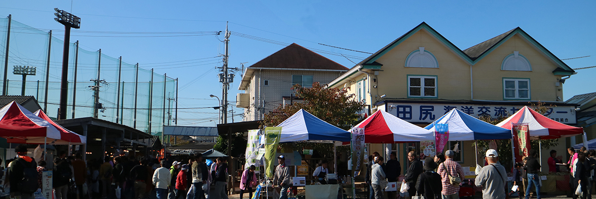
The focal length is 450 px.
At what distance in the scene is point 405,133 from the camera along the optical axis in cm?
1366

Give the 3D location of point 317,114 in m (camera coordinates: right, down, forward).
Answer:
(0.78, 0.60, 18.00)

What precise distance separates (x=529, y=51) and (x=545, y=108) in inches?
176

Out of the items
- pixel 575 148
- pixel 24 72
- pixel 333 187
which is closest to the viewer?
pixel 333 187

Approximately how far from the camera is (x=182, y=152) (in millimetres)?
41781

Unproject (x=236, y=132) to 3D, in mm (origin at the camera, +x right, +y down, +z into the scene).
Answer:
(-2994, 1588, 22031)

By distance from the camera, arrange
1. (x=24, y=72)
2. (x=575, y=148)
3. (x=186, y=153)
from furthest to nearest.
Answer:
(x=186, y=153) > (x=24, y=72) > (x=575, y=148)

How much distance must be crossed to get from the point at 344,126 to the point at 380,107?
10.2ft

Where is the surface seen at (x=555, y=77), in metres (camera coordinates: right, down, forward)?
(12.92, -1.08, 22.66)

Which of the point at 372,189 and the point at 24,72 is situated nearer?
the point at 372,189

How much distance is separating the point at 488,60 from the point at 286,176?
1450 centimetres

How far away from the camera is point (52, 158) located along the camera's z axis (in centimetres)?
1321

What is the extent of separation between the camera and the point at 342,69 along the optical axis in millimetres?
38844

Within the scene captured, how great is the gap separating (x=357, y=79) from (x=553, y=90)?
31.8 ft

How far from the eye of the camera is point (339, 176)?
1548 centimetres

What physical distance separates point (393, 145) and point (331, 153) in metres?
3.42

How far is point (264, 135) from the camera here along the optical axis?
12.1 meters

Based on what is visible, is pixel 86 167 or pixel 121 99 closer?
pixel 86 167

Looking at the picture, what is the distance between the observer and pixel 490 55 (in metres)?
22.3

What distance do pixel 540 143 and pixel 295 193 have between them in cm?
1040

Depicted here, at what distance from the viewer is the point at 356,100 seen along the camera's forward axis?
22.2 m

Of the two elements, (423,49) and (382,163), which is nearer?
(382,163)

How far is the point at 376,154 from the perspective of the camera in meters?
12.8
